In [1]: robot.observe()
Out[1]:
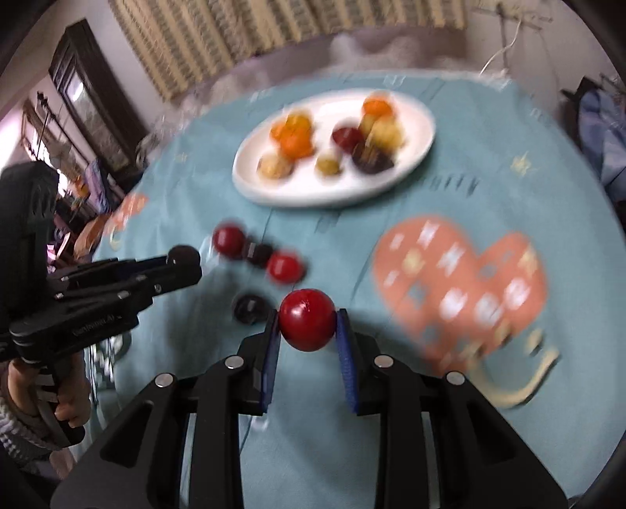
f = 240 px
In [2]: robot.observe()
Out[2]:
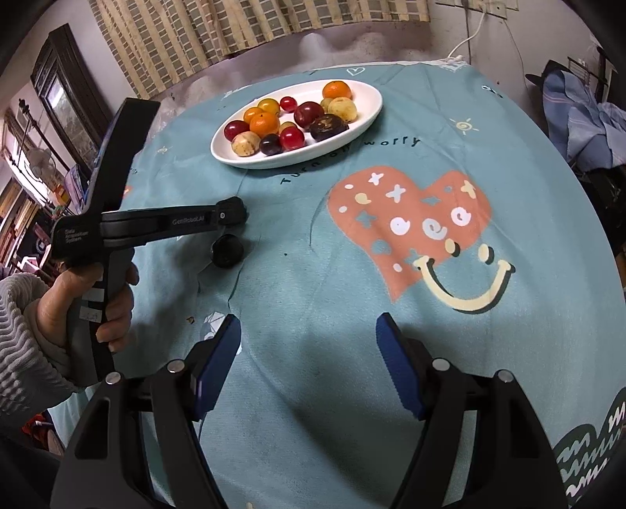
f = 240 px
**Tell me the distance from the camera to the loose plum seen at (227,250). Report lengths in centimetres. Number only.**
21.0

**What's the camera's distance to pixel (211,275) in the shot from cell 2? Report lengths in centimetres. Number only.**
21.6

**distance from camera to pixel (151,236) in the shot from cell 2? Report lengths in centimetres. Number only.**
12.4

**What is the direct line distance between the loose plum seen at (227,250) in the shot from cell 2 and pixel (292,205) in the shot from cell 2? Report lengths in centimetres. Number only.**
7.5

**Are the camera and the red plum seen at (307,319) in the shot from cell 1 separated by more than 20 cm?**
No.

